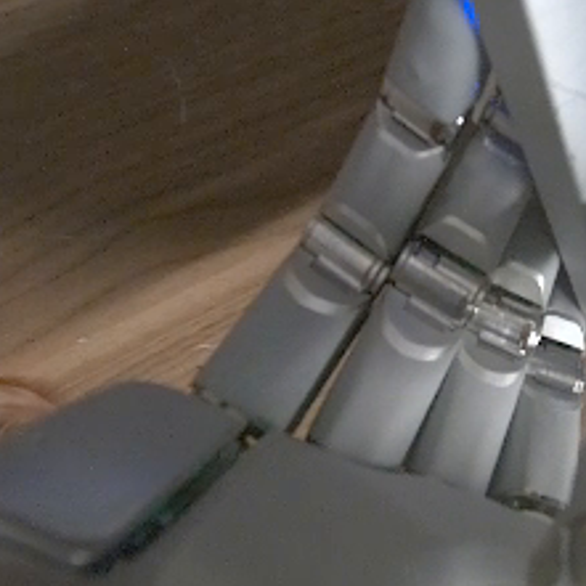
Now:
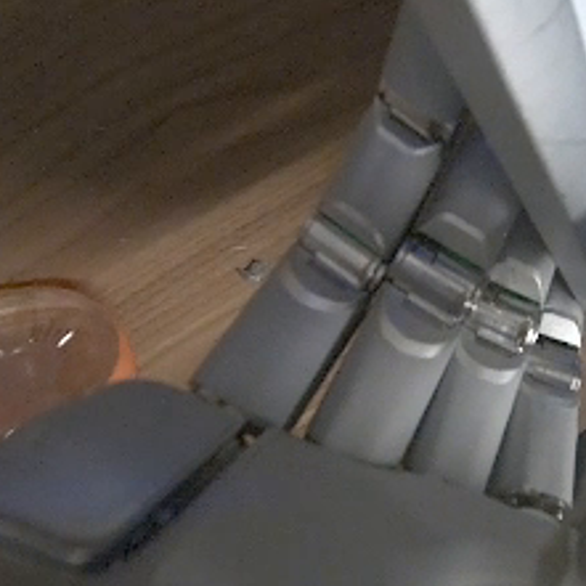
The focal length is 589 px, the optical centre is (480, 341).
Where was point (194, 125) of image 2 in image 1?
[162, 235]
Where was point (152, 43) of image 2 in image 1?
[123, 162]
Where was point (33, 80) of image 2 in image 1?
[0, 195]
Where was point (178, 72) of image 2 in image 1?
[148, 188]
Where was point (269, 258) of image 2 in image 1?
hidden
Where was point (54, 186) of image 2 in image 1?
[15, 290]
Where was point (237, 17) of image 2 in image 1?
[209, 140]
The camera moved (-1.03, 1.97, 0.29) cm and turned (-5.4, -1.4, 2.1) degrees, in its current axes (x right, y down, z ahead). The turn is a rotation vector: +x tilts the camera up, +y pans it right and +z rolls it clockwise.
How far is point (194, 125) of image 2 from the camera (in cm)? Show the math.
Match in image 1: (162, 235)
Lens distortion: small, but non-square pixels can throw off triangulation
Depth ≈ 21.4 cm
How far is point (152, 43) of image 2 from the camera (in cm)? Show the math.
Match in image 1: (123, 162)
Lens distortion: small, but non-square pixels can throw off triangulation
Depth ≈ 18.9 cm
